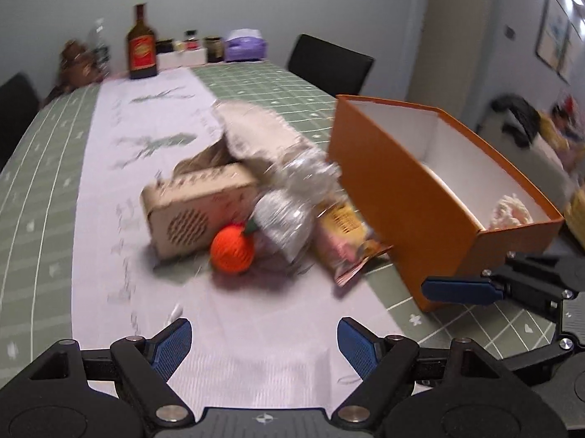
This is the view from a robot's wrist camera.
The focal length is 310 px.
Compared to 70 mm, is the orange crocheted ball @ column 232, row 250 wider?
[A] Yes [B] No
B

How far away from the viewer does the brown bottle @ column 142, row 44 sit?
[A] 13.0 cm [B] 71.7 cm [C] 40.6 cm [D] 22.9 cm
B

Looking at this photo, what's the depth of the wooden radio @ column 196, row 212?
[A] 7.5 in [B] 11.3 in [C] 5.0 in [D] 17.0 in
B

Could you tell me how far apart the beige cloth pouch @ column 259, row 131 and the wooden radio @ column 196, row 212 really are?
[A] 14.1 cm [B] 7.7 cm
A

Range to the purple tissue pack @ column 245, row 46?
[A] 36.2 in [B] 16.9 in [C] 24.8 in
A

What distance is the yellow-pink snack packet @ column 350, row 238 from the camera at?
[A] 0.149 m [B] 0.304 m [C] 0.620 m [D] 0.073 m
B

